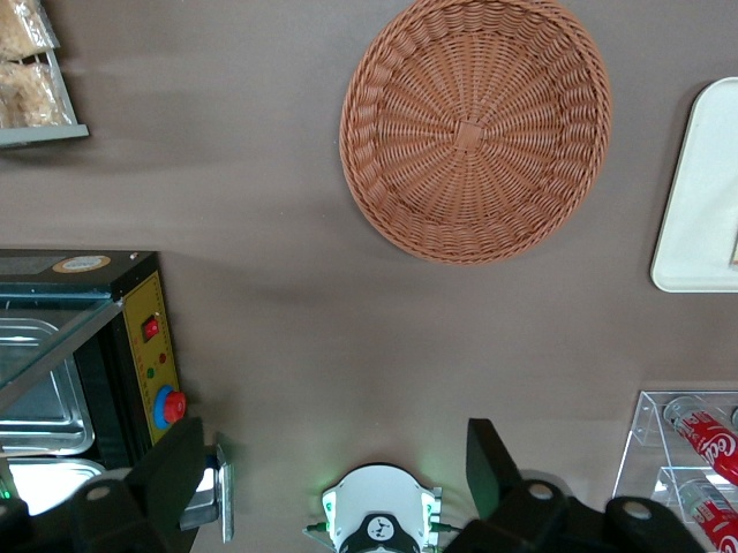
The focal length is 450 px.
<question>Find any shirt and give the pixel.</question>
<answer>I can't see the shirt here.</answer>
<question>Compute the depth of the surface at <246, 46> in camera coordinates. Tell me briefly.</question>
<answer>19.8 inches, roughly.</answer>
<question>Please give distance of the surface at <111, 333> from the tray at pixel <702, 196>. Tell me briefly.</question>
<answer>28.7 inches or so.</answer>
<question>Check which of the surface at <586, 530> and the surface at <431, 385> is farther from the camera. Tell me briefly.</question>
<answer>The surface at <431, 385>, by depth.</answer>
